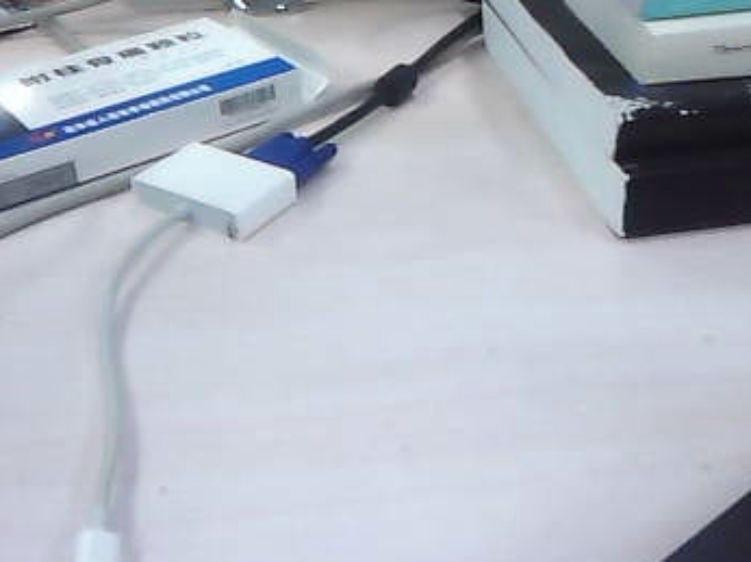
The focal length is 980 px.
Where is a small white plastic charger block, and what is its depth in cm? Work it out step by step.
Position in the image: (228, 194)
Edge pixels: (148, 167), (280, 211)
Size in pixels = √((280 − 148)² + (211 − 167)²) = 139 px
Physical size ≈ 6.3 cm
Distance = focal length × physical size ÷ size in pixels = 980 × 6.3 ÷ 139 = 44.4 cm
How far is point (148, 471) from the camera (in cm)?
30.0
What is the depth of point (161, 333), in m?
0.357
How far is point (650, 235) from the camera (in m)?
0.395
